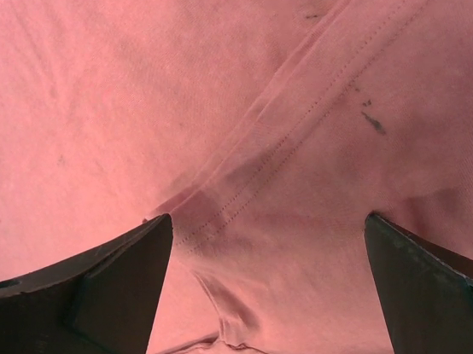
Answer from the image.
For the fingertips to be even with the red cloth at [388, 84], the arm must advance 2.9 centimetres.
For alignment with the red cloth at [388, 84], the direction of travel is right.
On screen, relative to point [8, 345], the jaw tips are higher.
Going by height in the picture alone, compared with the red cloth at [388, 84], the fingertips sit lower.
